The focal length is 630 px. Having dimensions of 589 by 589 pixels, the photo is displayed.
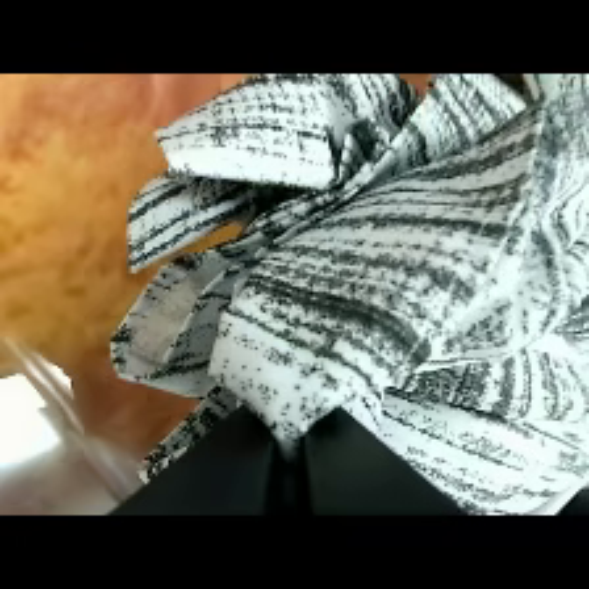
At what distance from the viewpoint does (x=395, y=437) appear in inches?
4.90

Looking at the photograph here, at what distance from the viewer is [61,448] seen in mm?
224
